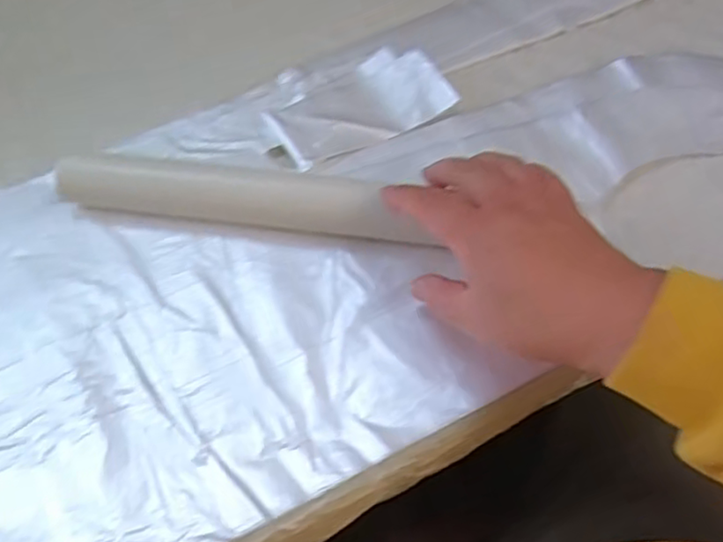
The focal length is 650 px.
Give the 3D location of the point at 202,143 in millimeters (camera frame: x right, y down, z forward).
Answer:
(-122, -98, 494)

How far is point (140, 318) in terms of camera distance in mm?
415

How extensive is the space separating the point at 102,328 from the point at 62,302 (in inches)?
1.43

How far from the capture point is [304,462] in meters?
0.370

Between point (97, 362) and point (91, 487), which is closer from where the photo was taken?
point (91, 487)

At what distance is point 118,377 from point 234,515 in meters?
0.114

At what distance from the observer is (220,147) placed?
49.5cm

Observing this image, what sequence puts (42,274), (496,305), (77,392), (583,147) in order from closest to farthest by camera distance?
1. (496,305)
2. (77,392)
3. (42,274)
4. (583,147)

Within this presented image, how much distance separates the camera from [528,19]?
0.570 metres

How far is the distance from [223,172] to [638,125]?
1.048 feet

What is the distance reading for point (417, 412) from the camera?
1.257ft

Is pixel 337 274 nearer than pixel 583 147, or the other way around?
pixel 337 274

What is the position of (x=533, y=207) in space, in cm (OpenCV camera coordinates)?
(9.4, -3.5, 35.9)

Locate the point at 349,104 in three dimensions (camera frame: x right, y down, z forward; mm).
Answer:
(-10, -130, 507)

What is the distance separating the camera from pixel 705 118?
511 millimetres

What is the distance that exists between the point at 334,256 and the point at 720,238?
263 mm

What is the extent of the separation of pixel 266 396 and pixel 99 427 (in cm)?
9.9

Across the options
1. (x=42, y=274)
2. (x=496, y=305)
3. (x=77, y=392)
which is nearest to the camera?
(x=496, y=305)

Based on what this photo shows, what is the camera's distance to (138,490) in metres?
0.360

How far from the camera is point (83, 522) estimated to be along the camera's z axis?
349 mm

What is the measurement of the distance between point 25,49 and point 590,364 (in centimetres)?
53.4

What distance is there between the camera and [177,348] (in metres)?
0.406

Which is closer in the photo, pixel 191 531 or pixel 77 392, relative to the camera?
pixel 191 531
